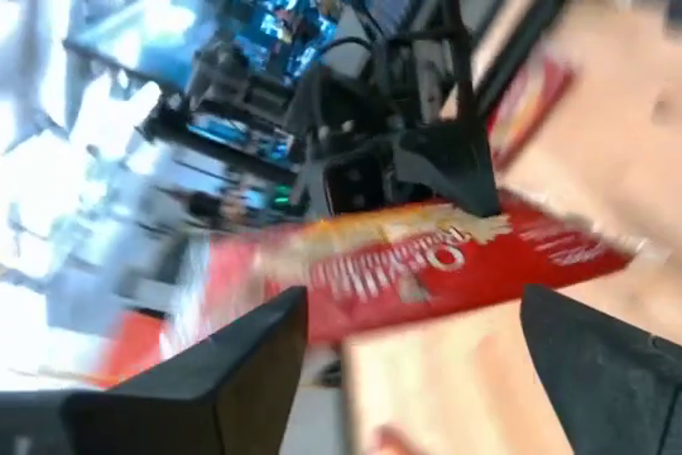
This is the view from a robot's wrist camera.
the held bag at <419, 267> distance along gripper axis (millimeters) = 57
